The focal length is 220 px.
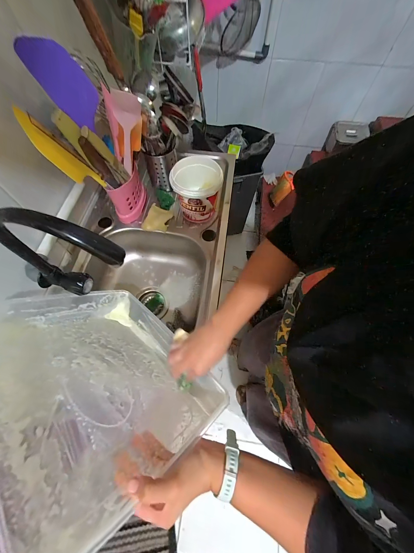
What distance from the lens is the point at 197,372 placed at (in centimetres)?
38.2

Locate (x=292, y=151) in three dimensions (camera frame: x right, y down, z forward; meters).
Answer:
(0.548, -0.798, 1.398)

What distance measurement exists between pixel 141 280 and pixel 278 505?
1.874 feet

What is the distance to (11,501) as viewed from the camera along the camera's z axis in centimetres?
23.1

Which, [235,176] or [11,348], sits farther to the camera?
[235,176]

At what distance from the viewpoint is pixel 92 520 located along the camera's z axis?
0.784ft

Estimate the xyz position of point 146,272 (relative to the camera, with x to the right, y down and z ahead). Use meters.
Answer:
(-0.191, -0.011, 0.696)

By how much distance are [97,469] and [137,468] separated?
0.162ft

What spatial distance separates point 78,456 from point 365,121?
5.624ft

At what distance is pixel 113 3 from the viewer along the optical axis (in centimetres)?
50.8

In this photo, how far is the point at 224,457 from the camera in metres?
0.281

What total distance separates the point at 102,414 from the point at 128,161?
0.508 meters

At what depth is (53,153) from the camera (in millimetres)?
369

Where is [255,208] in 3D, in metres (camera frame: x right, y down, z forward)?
(0.366, -0.511, 1.657)

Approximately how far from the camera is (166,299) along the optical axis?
0.673m

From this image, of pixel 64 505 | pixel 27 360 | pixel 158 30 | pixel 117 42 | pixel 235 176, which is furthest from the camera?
pixel 235 176

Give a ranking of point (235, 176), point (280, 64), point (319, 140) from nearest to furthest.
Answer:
point (235, 176) → point (280, 64) → point (319, 140)

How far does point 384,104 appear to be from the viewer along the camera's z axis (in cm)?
109.9

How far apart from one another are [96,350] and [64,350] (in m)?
0.050

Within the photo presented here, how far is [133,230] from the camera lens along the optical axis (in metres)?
0.637

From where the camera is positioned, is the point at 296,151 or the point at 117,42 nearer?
the point at 117,42

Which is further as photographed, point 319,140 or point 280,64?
point 319,140

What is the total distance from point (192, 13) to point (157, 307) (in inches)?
35.44
